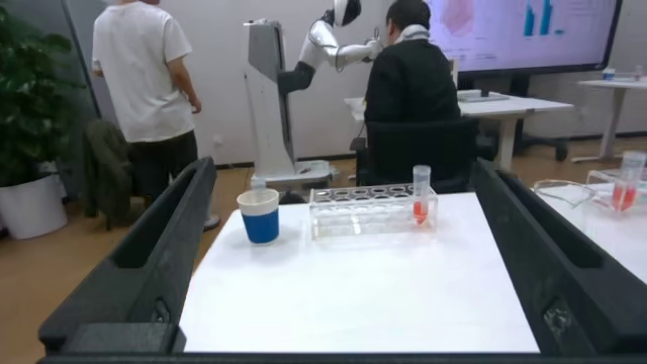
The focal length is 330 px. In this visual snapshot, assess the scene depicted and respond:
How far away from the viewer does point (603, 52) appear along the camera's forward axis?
2.862 metres

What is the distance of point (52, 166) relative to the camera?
279.1 centimetres

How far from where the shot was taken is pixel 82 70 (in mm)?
2716

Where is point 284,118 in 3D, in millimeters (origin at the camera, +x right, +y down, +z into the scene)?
(-226, -422, 2231)

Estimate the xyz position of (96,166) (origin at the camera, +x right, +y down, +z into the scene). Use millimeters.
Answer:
(-1563, -102, 2287)

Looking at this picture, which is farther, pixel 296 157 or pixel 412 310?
pixel 296 157

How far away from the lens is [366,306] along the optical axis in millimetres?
444

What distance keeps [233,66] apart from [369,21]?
1.398m

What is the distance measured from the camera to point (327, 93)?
3446 millimetres

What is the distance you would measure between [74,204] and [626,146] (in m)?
5.318

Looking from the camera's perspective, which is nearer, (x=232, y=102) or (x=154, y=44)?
(x=154, y=44)

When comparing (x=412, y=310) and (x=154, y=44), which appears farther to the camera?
(x=154, y=44)

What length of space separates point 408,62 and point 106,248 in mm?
2161

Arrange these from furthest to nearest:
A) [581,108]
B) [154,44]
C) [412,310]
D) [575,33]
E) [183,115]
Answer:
[581,108]
[575,33]
[183,115]
[154,44]
[412,310]

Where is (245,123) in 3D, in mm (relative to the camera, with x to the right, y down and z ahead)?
(-779, -611, 3510)

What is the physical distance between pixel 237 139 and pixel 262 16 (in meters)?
1.254

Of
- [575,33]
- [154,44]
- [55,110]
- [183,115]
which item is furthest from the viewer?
[575,33]

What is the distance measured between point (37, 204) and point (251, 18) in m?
2.340

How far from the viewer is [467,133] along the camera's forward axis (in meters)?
1.179

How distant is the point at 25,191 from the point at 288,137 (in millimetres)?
1895

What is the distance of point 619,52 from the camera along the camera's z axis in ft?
10.084

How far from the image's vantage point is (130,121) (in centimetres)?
170.3

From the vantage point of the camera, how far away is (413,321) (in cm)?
41.3
